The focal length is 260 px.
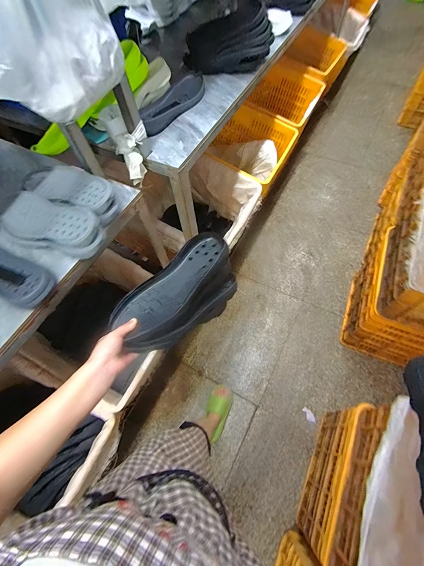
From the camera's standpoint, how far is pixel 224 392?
3.985 ft

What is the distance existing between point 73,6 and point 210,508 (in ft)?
2.730

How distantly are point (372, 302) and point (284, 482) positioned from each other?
83.5 centimetres

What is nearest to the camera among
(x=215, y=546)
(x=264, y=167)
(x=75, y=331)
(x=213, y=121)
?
(x=215, y=546)

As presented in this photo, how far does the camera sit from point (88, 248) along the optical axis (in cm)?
54.6

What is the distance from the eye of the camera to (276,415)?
4.020 ft

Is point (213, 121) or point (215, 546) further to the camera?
point (213, 121)

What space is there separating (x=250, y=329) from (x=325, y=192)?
3.914 feet

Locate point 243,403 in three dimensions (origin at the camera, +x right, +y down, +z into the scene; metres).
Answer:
(0.153, 0.576, 1.263)

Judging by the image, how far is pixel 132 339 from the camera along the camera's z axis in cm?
50.4

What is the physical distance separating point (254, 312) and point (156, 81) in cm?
110.2

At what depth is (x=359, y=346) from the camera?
51.73 inches

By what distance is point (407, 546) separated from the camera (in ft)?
1.458

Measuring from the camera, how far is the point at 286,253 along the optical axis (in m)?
1.637

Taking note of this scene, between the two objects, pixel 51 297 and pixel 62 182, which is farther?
pixel 62 182

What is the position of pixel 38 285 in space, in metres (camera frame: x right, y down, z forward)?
(-0.339, 0.005, 0.514)

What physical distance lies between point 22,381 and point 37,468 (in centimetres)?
94.3

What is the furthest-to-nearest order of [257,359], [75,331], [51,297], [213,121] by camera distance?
[257,359] > [75,331] > [213,121] > [51,297]

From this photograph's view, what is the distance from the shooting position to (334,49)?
1.887 m

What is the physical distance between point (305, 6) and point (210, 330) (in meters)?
1.489

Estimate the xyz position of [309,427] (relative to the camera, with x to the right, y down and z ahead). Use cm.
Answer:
(43.9, 64.7, 118.5)

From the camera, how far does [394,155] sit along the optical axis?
2.051m
